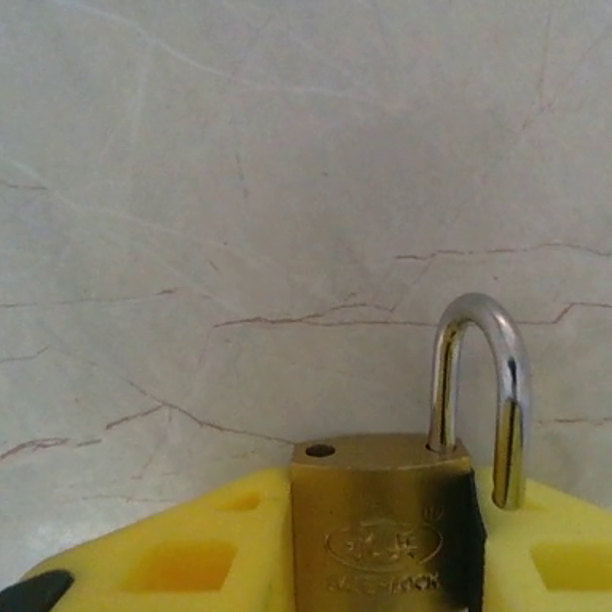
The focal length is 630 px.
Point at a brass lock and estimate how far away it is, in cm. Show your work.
Position in the image: (384, 520)
Edges: (292, 465), (521, 458)
Apparent size = √((521 − 292)² + (465 − 458)²) = 229 px
Physical size ≈ 3.0 cm
Distance = focal length × physical size ÷ apparent size = 630 × 3.0 ÷ 229 = 8.3 cm
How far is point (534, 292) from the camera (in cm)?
8.9
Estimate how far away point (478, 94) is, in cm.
8.6
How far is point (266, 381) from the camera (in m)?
0.093
